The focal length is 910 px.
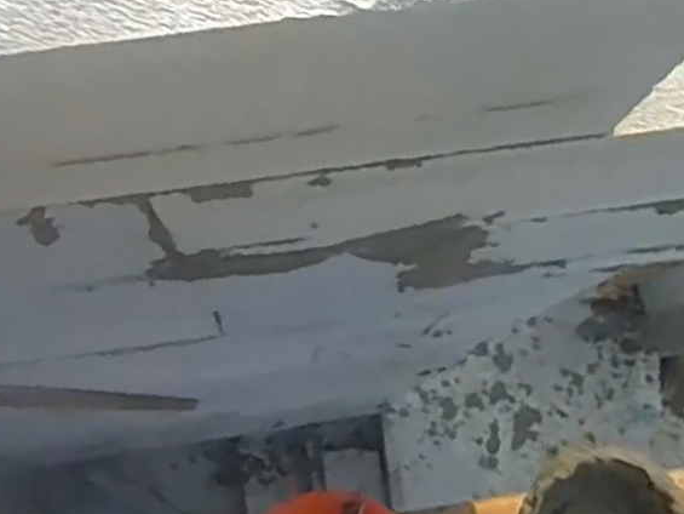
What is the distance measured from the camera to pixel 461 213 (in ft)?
2.292

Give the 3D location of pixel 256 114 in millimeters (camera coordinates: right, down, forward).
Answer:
(-47, -78, 494)

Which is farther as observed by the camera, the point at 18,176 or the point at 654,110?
the point at 654,110

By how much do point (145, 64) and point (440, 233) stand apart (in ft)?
1.109

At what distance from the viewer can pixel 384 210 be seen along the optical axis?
0.643 meters

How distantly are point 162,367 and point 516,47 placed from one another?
1320 mm

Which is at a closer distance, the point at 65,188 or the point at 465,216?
the point at 65,188

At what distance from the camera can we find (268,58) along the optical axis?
48.5 centimetres

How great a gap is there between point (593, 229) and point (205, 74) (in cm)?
56.1

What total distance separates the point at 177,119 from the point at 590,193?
1.148 ft

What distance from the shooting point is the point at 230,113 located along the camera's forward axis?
489mm

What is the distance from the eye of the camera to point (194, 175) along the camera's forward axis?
0.513 meters

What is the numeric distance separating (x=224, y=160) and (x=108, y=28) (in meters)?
0.189

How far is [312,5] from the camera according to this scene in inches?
13.03

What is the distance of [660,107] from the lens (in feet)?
1.820

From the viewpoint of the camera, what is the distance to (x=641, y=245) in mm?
946

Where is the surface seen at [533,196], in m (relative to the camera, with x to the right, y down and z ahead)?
(0.139, -0.044, 0.672)

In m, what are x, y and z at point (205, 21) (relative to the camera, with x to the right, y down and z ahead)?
(-0.050, -0.086, 0.326)

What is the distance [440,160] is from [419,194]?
73mm

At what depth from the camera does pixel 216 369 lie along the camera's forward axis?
1.776 m

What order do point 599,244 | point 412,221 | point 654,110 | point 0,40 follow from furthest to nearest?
1. point 599,244
2. point 412,221
3. point 654,110
4. point 0,40

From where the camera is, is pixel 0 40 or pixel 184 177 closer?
pixel 0 40

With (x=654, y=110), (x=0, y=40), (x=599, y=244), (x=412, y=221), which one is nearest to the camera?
(x=0, y=40)
